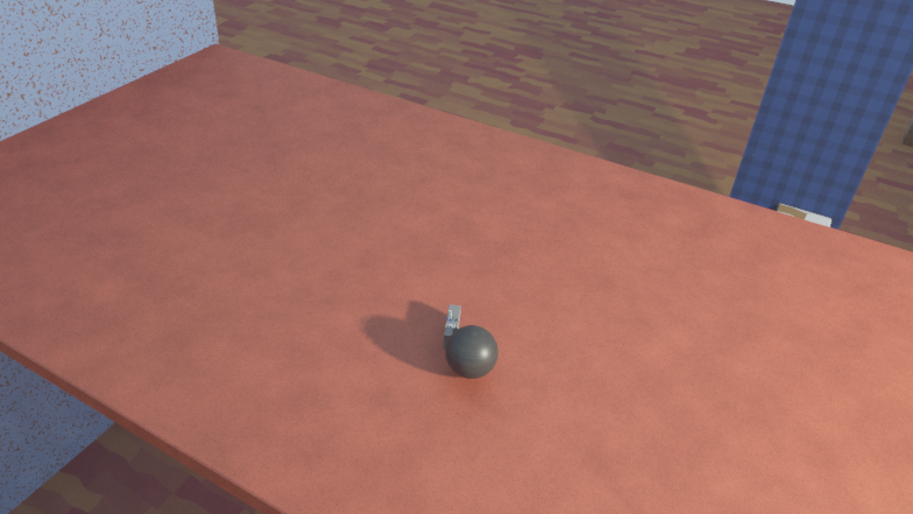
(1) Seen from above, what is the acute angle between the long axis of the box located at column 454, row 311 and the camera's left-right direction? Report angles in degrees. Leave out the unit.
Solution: 84
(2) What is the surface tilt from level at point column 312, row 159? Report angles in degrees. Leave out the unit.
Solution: 0
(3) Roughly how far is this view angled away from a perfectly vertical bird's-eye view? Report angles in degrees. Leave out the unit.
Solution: 51
